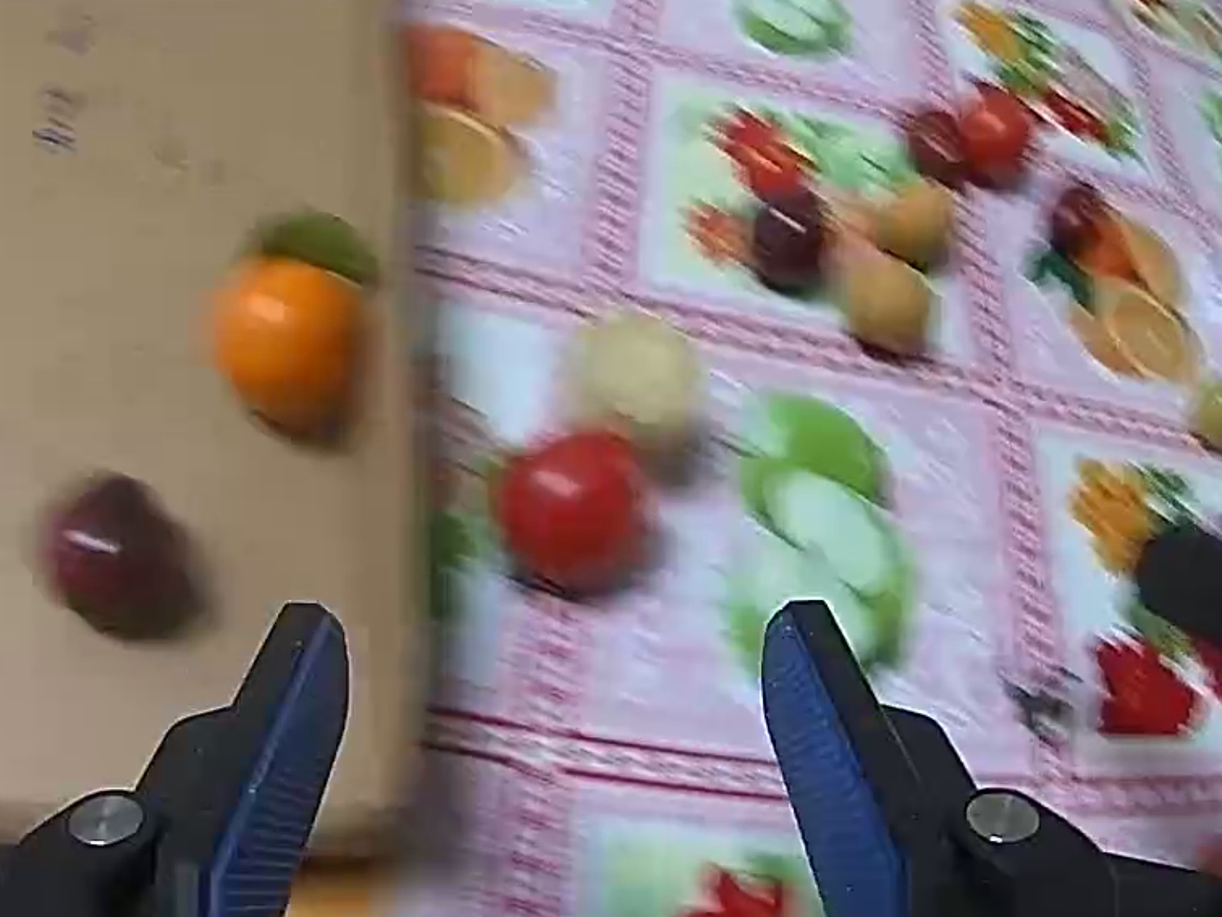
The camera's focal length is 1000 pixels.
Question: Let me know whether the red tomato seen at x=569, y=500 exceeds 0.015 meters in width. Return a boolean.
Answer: true

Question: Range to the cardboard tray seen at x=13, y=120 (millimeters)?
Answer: Maybe 261 millimeters.

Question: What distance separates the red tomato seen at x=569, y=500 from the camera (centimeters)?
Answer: Roughly 20.0 centimeters.

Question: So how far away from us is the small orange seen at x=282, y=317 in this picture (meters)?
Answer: Roughly 0.203 meters.

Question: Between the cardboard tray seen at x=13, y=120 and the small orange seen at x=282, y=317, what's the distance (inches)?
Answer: 5.3 inches

